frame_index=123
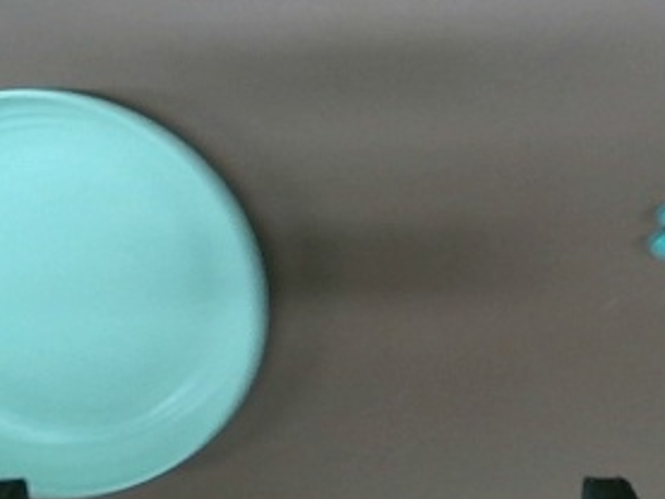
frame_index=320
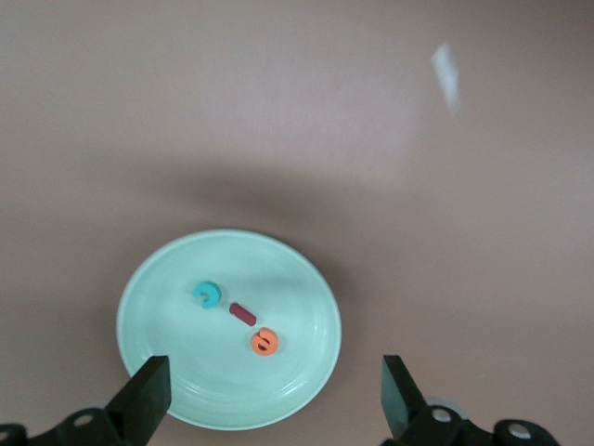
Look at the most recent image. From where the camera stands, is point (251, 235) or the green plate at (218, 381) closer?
Point (251, 235).
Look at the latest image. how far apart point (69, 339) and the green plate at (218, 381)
0.15m.
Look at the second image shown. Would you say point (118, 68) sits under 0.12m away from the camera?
No.
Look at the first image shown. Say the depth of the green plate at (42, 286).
0.45m.
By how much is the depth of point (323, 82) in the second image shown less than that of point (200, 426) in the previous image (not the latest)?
0.15m.
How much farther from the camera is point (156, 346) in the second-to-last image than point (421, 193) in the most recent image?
0.13m.
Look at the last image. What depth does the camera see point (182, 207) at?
0.32m.
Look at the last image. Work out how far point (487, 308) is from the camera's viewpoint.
0.36m.
